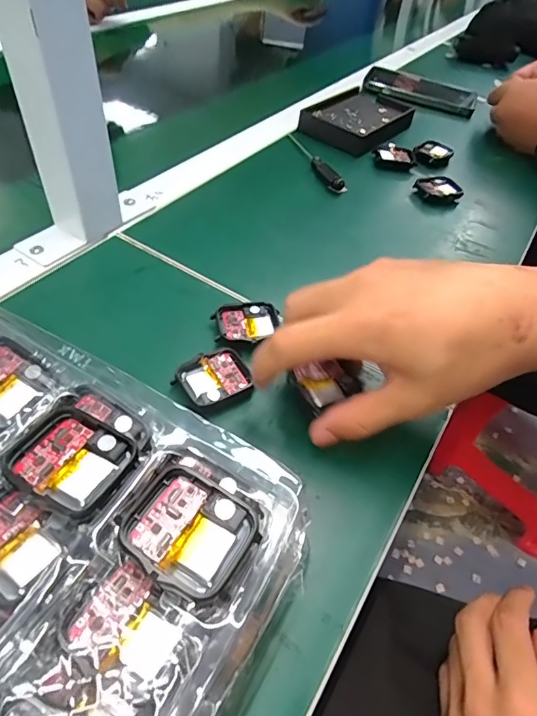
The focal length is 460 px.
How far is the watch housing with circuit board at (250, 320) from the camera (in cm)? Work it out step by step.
Edges: (210, 319), (281, 319)
True size across the line of sight ≈ 5.0 cm
Size in pixels = 281 − 210 = 71 px
Distance = focal length × true size ÷ size in pixels = 460 × 5.0 ÷ 71 = 32.4 cm
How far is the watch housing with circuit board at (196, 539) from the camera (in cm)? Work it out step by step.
Edges: (132, 503), (235, 569)
True size across the line of sight ≈ 4.5 cm
Size in pixels = √((235 − 132)² + (569 − 503)²) = 122 px
Distance = focal length × true size ÷ size in pixels = 460 × 4.5 ÷ 122 = 17.0 cm
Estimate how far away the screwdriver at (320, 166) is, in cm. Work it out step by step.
Edges: (287, 135), (344, 192)
True size across the line of sight ≈ 9.0 cm
Size in pixels = √((344 − 287)² + (192 − 135)²) = 81 px
Distance = focal length × true size ÷ size in pixels = 460 × 9.0 ÷ 81 = 51.1 cm
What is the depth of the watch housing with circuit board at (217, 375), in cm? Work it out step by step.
Edges: (171, 384), (238, 355)
True size across the line of sight ≈ 4.6 cm
Size in pixels = √((238 − 171)² + (384 − 355)²) = 73 px
Distance = focal length × true size ÷ size in pixels = 460 × 4.6 ÷ 73 = 29.0 cm
